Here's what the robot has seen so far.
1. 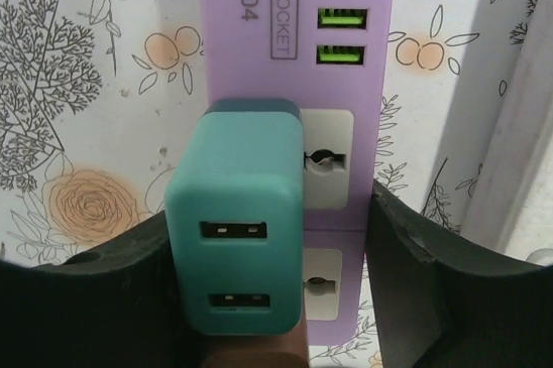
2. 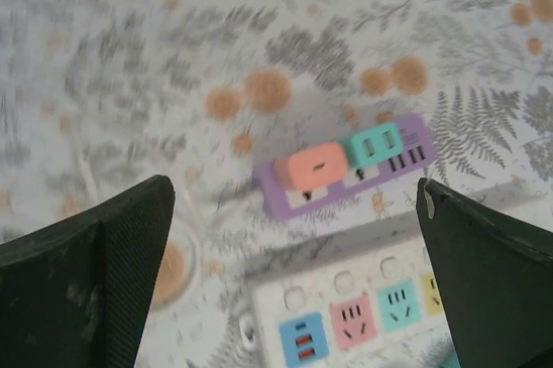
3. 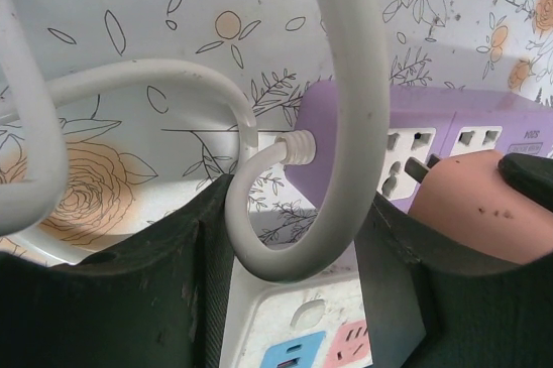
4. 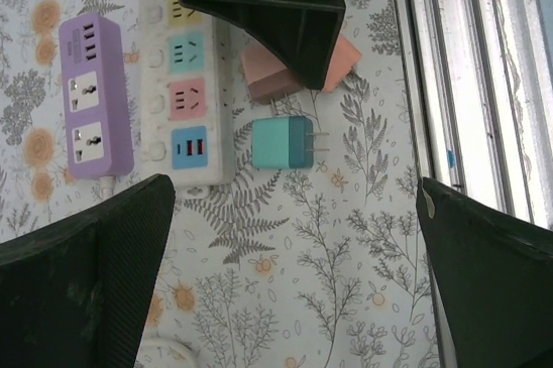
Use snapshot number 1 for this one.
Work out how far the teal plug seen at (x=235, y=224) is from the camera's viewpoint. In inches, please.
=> 3.0 inches
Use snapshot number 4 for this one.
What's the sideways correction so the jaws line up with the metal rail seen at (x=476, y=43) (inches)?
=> right 5.6 inches
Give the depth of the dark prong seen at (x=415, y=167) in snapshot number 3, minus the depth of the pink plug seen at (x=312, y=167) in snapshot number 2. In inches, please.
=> -5.0 inches
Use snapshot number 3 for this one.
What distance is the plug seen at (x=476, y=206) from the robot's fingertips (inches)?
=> 2.6 inches
